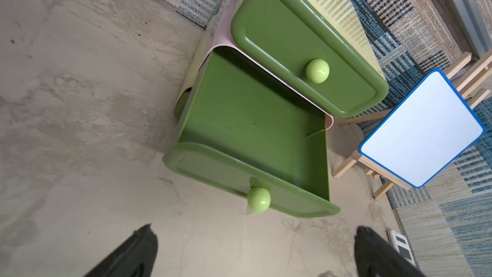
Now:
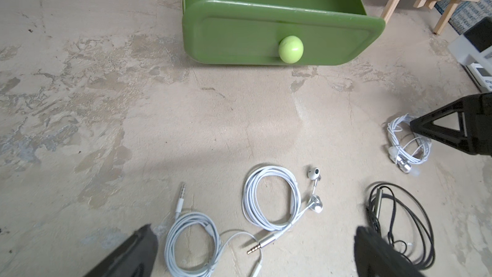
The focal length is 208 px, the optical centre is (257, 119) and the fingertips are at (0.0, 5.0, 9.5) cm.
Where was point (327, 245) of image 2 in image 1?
out of view
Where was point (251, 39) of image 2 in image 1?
[228, 176]
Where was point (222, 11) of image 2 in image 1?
[212, 154]
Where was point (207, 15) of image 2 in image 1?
[198, 151]
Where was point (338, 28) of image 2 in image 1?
[304, 198]
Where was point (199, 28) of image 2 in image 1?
[184, 155]
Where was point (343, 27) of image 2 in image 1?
[308, 199]
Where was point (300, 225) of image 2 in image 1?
out of view
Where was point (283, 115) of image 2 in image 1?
[227, 239]
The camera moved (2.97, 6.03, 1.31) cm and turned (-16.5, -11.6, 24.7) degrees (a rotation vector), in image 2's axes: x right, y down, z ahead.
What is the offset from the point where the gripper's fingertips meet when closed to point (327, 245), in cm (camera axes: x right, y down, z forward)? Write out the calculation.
Match in image 1: out of view, so can't triangulate
Depth by eye ≈ 22.4 cm
Right of the camera ≈ 7.6 cm
Down from the camera ≈ 12.7 cm
Offset = (right, down, depth) - fingertips = (7.6, 12.7, 22.4) - (0.0, 5.0, 9.5) = (7.6, 7.7, 12.9) cm
Between the fingers? no
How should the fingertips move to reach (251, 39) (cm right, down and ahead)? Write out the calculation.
Match in image 1: (228, 176)
Lens distortion: small, but non-square pixels can throw off triangulation
Depth by eye ≈ 18.9 cm
Right of the camera ≈ -0.5 cm
Down from the camera ≈ -6.8 cm
Offset = (right, down, depth) - fingertips = (-0.5, -6.8, 18.9) - (0.0, 5.0, 9.5) = (-0.5, -11.8, 9.4) cm
Between the fingers? no
